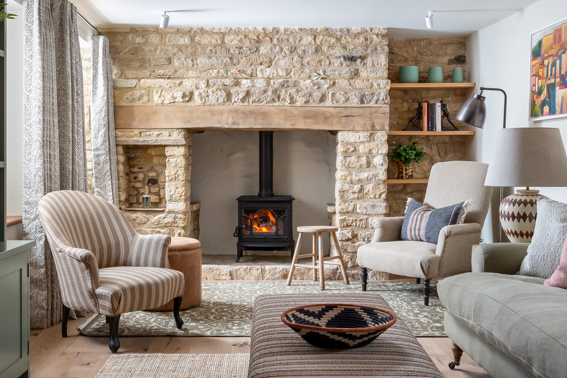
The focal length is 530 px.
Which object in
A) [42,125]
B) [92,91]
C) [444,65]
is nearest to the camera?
[42,125]

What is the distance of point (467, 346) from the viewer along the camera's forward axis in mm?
2483

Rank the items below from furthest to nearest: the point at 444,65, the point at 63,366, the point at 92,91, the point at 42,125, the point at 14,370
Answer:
the point at 444,65, the point at 92,91, the point at 42,125, the point at 63,366, the point at 14,370

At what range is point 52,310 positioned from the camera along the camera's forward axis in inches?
133

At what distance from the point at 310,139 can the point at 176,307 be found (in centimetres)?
289

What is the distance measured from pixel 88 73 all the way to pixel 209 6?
4.74 ft

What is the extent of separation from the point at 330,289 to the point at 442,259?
100 centimetres

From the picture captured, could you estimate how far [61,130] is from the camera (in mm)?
3490

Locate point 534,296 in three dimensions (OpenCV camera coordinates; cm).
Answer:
(98, 42, 213)

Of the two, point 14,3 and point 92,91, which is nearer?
point 14,3

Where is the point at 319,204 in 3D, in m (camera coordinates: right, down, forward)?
(0.39, 0.16, 5.76)

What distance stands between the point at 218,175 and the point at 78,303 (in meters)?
2.92

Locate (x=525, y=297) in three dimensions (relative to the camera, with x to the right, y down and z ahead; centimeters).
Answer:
(94, 42, 213)

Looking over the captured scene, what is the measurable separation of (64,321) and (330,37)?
328 centimetres

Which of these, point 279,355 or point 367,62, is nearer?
point 279,355

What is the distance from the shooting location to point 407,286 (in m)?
4.58

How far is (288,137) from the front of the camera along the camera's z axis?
571cm

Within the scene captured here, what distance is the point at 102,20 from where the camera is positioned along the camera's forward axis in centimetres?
454

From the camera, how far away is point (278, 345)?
1.79 m

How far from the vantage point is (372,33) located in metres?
4.86

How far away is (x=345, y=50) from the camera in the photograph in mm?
4880

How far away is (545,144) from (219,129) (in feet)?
10.1

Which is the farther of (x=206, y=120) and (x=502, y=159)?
(x=206, y=120)
